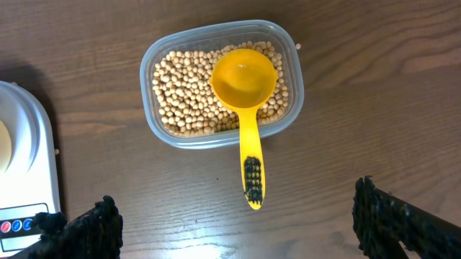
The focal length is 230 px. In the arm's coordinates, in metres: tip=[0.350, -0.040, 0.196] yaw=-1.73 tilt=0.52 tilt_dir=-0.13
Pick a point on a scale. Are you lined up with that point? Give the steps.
Scale: pixel (29, 191)
Where the gripper would land: (230, 170)
Offset right in the image ≈ -0.247 m
Offset up in the image ≈ -0.027 m
Image right, in the arm's axes = (cos(yaw), sin(yaw)) = (cos(-1.73), sin(-1.73)) = (-0.159, -0.987)
Image up, in the arm's axes = (-sin(yaw), cos(yaw)) = (0.987, -0.159)
Move = offset right × image right + offset up × image up = -0.247 × (-0.159, -0.987) + (-0.027) × (0.987, -0.159) = (0.013, 0.248) m
Target = tip + move = (0.350, -0.040) + (0.013, 0.248) = (0.363, 0.208) m
Distance to move = √(0.013² + 0.248²) = 0.248 m
Lined up (within 0.02 m)? 0.248 ≥ 0.02, so no
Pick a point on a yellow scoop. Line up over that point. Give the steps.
Yellow scoop: pixel (243, 75)
Where the gripper would land: (230, 170)
Offset right in the image ≈ 0.013 m
Offset up in the image ≈ 0.106 m
Image right, in the arm's axes = (cos(yaw), sin(yaw)) = (cos(-1.73), sin(-1.73)) = (-0.159, -0.987)
Image up, in the arm's axes = (-sin(yaw), cos(yaw)) = (0.987, -0.159)
Move = offset right × image right + offset up × image up = 0.013 × (-0.159, -0.987) + 0.106 × (0.987, -0.159) = (0.103, -0.030) m
Target = tip + move = (0.350, -0.040) + (0.103, -0.030) = (0.453, -0.070) m
Distance to move = √(0.103² + (-0.030)²) = 0.107 m
Lined up to begin with (within 0.02 m)? 0.107 ≥ 0.02, so no
